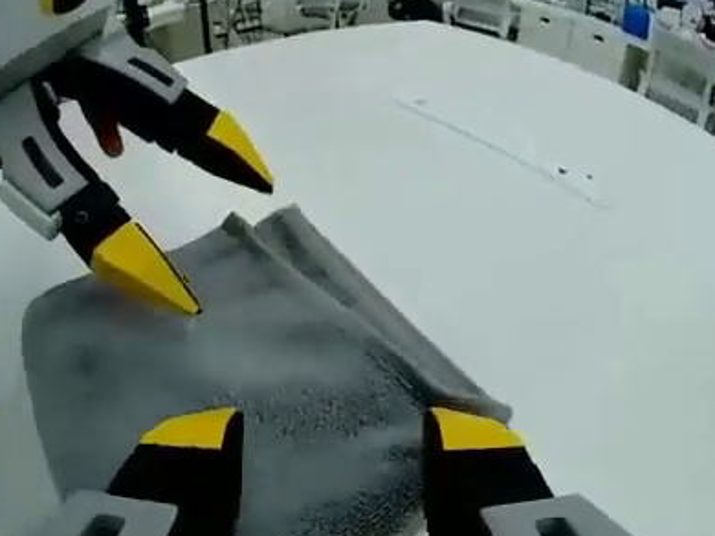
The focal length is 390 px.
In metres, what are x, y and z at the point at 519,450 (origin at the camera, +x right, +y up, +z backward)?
(0.041, -0.045, -0.082)

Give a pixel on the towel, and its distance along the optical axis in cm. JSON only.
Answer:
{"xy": [264, 346], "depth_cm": 18.0}

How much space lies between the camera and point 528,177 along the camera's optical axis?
339mm

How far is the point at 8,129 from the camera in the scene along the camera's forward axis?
0.321 feet

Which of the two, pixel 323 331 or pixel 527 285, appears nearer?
pixel 323 331

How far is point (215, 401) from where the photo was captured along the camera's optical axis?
0.520 feet

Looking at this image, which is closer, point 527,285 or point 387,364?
point 387,364

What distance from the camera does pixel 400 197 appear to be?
1.003 ft

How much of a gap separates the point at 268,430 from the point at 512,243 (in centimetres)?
21.1

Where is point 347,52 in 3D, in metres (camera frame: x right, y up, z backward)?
(-0.011, 0.402, -0.646)

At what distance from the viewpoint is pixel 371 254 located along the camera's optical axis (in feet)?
0.847

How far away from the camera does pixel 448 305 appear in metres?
0.229

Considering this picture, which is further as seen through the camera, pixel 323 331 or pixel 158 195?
pixel 158 195

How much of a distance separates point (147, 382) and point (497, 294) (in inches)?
8.15

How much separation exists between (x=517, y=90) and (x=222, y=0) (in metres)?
2.074

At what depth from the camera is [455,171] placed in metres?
0.339

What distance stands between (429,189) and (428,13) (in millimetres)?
2572

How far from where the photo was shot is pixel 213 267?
21.6cm
